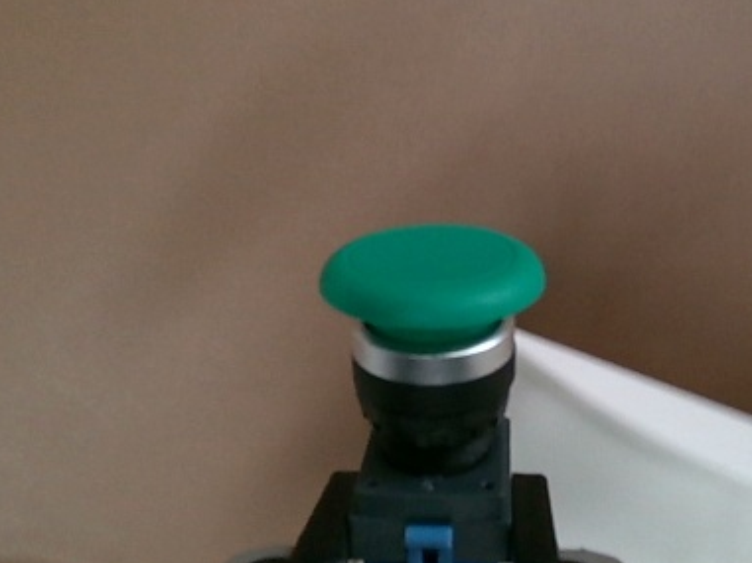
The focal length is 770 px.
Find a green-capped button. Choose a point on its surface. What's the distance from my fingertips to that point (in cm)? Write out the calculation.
Where the fingertips would meet: at (442, 522), depth ≈ 16.4 cm
Green-capped button: at (433, 289), depth ≈ 13.1 cm
Ahead = object depth − fingertip depth = 13.1 − 16.4 = -3.3 cm
Right of the fingertips ≈ 0.1 cm
Down from the fingertips ≈ -5.2 cm
Total distance = √(ahead² + right² + down²) = √((-3.3)² + 0.1² + (-5.2)²) = 6.2 cm
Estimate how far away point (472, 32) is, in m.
0.35
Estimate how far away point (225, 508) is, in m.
0.42
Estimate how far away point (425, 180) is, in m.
0.37
